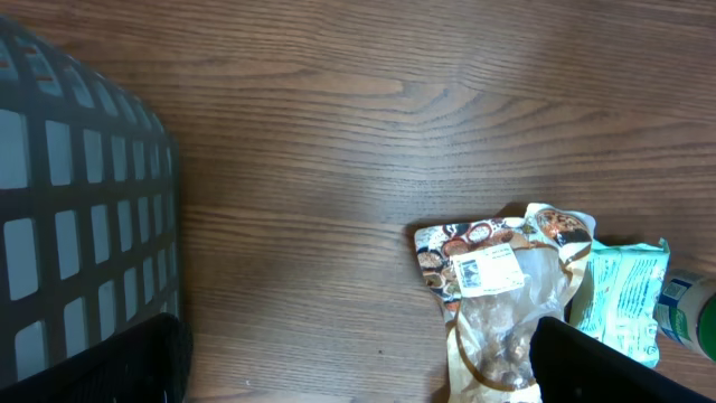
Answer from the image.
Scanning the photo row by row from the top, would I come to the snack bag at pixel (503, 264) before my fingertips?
yes
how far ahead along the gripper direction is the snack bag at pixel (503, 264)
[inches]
roughly 6.5 inches
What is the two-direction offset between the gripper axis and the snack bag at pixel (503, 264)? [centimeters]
right: 11.5 centimeters, then down: 9.8 centimeters
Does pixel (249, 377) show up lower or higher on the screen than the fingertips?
lower
